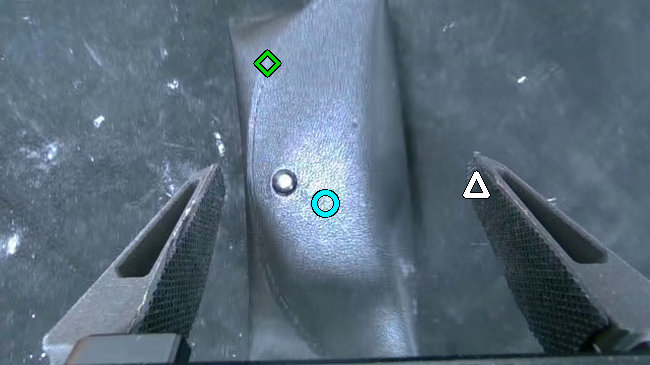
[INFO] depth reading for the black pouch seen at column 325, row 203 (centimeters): 12.4
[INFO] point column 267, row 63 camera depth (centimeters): 13.2
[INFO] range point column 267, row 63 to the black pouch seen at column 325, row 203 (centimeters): 6.1
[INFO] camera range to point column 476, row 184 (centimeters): 11.5
